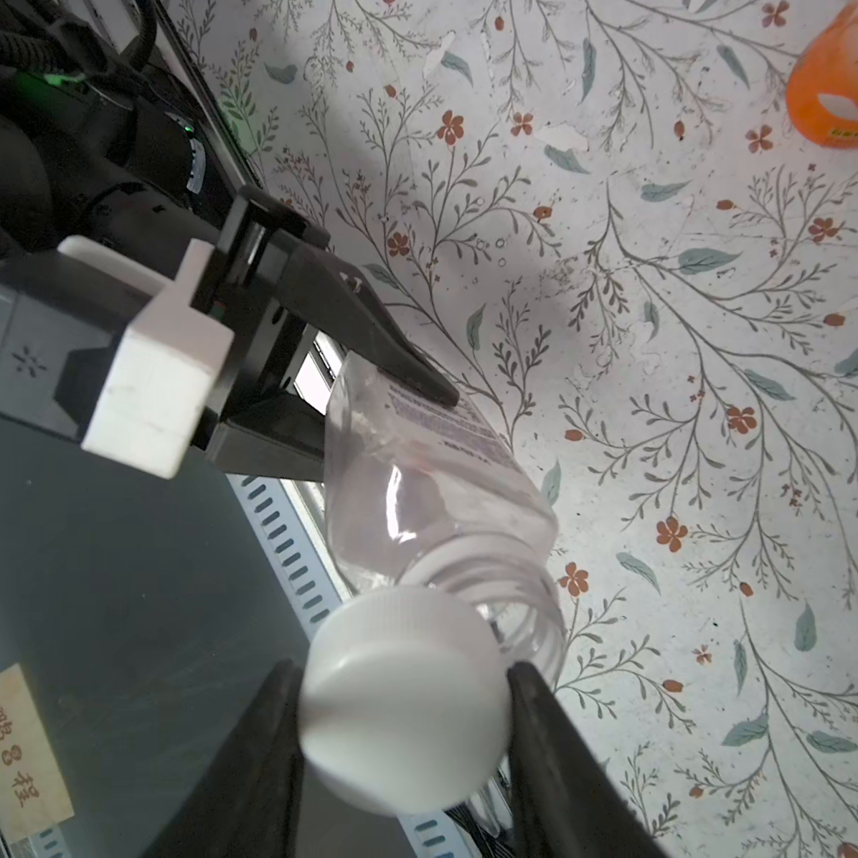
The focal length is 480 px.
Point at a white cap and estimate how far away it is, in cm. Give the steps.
Location: (404, 713)
Opposite edges: (299, 702), (510, 702)
Size in the image = 510 - 299 = 211 px
Physical size ≈ 3.5 cm
Distance = focal length · physical size / size in the image = 480 · 3.5 / 211 = 8.0 cm
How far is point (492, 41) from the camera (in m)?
0.309
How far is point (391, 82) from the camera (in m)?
0.329
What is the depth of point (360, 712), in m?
0.080
